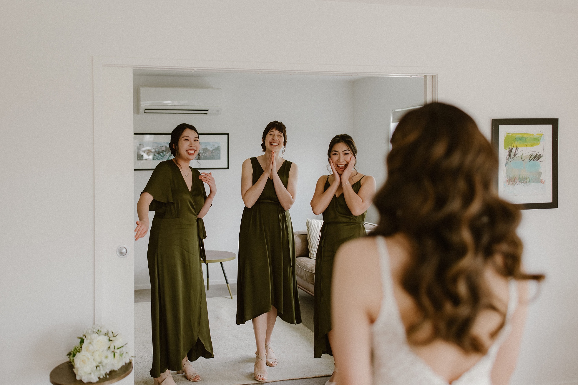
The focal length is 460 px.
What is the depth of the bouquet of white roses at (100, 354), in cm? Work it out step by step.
Opposite edges: (74, 372), (125, 343)
Actual size ≈ 26.0 cm
Size in pixels = √((125 − 74)² + (372 − 343)²) = 59 px
Distance = focal length × actual size / size in pixels = 460 × 26.0 / 59 = 202.7 cm
